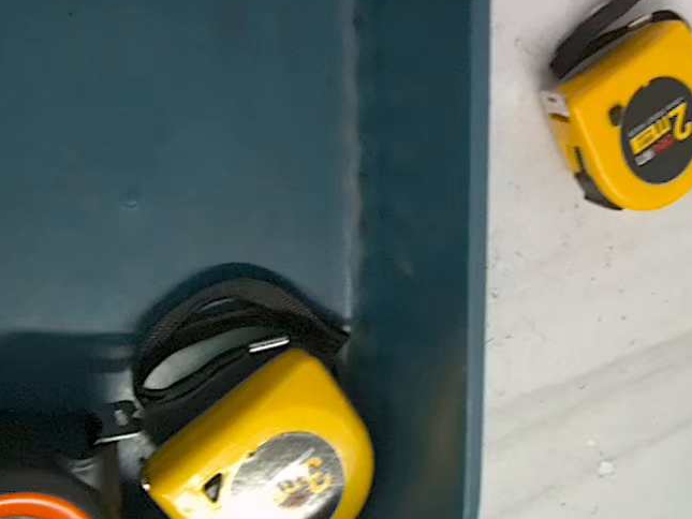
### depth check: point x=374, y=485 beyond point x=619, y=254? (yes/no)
no

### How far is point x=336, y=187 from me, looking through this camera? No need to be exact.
23 centimeters

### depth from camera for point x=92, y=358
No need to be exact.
23 centimeters

